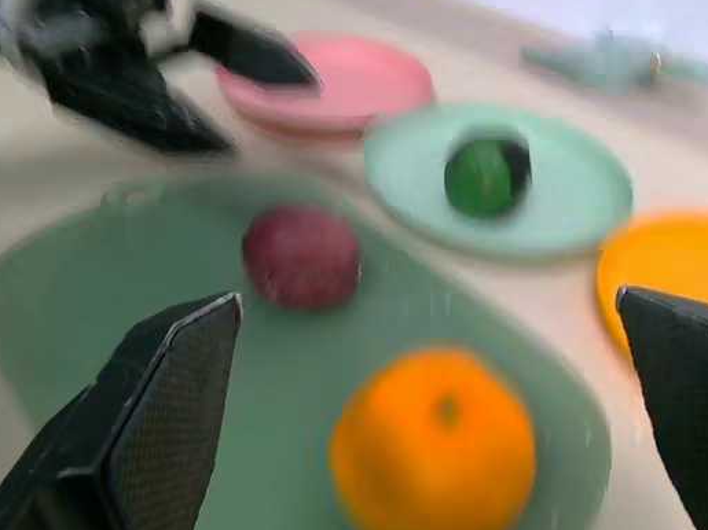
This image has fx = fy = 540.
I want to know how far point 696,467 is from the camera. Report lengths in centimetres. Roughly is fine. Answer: 7 centimetres
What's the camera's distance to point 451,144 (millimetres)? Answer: 433 millimetres
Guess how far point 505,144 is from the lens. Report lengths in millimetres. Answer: 340 millimetres
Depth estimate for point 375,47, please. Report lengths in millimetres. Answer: 540 millimetres
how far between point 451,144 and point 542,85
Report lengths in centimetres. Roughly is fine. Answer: 19 centimetres
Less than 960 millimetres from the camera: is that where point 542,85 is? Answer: yes
